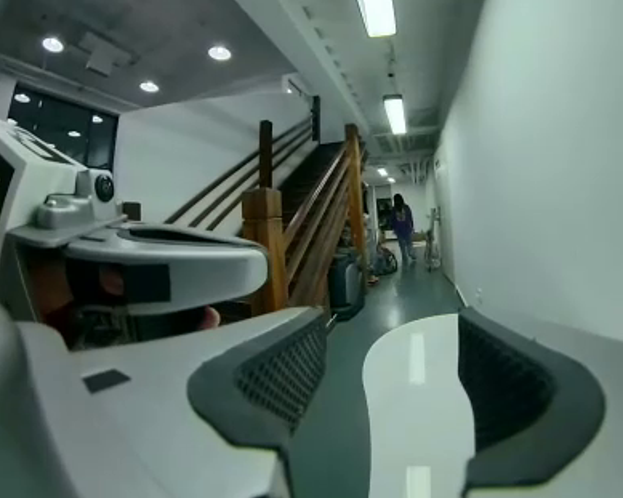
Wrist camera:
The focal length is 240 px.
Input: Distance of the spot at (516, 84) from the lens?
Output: about 56.8 cm
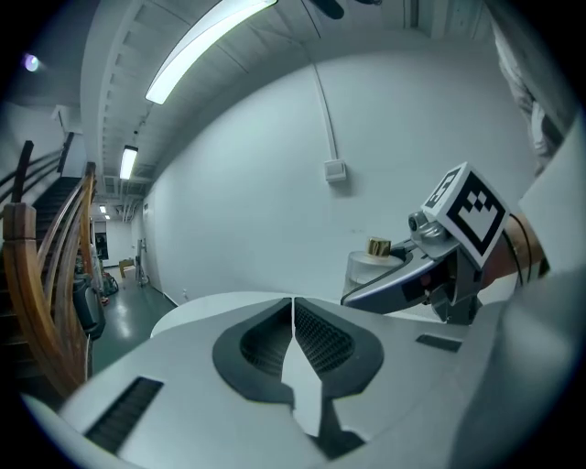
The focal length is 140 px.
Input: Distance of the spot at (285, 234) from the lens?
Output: about 71.3 cm
